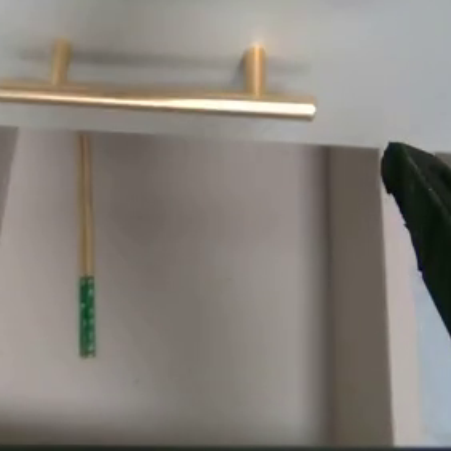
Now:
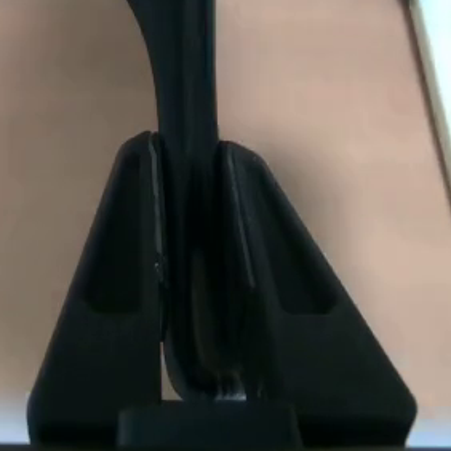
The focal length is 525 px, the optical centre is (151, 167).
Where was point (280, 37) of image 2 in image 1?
out of view
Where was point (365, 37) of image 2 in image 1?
out of view
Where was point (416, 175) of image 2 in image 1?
out of view
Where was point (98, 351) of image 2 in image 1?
on the gripper
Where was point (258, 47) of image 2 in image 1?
out of view
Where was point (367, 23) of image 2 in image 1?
out of view
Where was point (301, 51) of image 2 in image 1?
out of view
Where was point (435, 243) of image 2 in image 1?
out of view
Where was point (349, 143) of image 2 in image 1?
out of view
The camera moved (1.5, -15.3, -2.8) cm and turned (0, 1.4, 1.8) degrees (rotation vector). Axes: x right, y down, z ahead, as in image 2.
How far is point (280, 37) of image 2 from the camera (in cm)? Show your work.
Match in image 1: out of view, so can't triangulate
Depth by eye ≈ 21.2 cm
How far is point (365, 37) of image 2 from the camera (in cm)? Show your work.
Match in image 1: out of view, so can't triangulate
Depth by eye ≈ 21.0 cm
